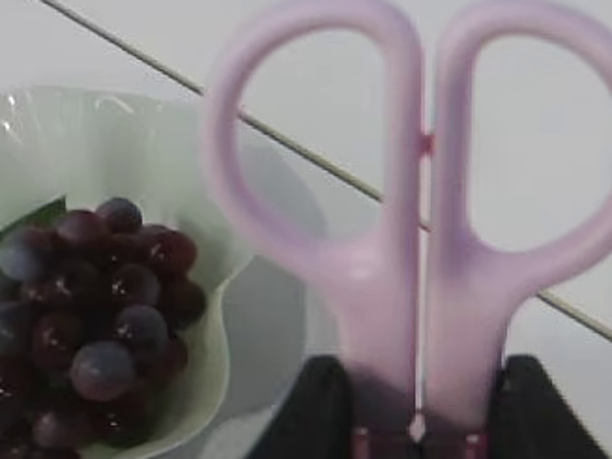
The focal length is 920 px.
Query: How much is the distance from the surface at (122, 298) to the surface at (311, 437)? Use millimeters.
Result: 240 mm.
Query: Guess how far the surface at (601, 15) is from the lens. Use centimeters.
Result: 43.1 cm.
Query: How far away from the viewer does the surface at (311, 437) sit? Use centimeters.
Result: 9.6 cm.
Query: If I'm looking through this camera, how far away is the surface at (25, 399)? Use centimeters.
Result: 32.7 cm.
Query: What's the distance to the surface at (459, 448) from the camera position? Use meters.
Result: 0.114 m.
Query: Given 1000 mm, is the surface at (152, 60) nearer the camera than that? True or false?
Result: True.
